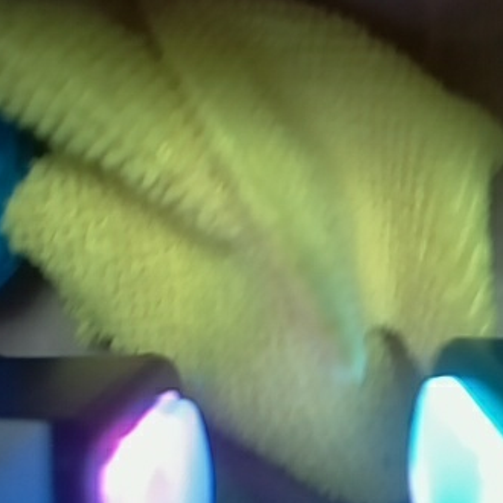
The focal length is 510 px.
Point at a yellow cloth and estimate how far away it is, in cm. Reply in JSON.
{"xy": [252, 208], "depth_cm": 5.5}
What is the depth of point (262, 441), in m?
0.071
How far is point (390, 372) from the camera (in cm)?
7.3
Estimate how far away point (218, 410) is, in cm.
7.1
